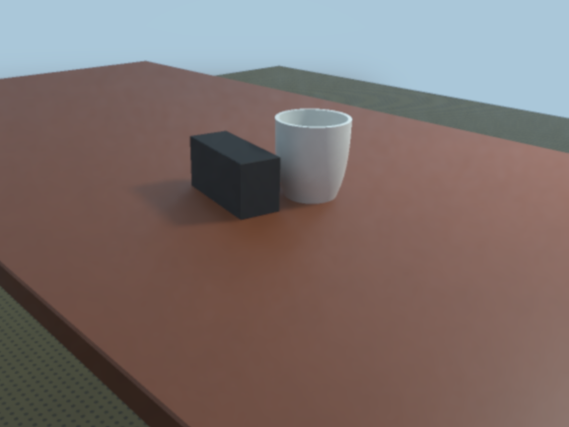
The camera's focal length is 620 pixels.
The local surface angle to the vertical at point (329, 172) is 8°.
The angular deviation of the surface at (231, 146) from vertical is 90°.
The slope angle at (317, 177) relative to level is 81°.
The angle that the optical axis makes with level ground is 23°.
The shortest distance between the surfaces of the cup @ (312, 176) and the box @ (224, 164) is 0.02 m.
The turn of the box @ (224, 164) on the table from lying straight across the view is 57°.
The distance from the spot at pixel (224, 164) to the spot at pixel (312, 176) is 0.10 m.
